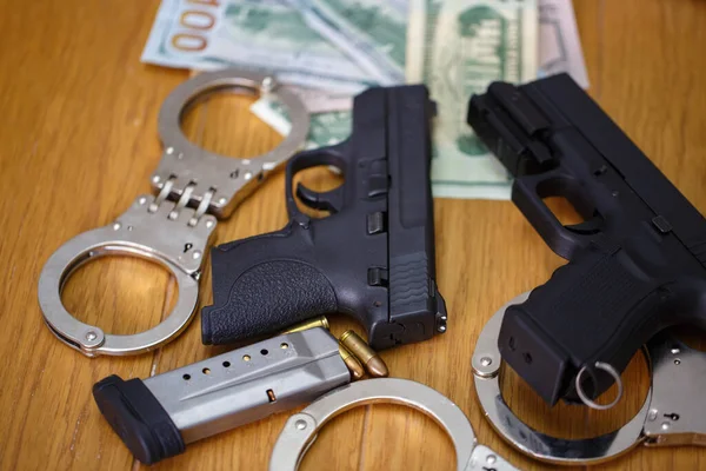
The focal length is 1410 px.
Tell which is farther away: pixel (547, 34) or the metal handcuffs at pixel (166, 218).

pixel (547, 34)

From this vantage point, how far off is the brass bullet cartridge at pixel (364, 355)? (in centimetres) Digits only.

69

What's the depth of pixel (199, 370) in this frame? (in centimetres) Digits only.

67

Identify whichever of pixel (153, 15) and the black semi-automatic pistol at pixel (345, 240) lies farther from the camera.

pixel (153, 15)

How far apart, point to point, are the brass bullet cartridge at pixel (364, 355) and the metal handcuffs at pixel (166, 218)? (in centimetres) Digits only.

14

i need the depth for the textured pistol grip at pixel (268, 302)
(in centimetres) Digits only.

68

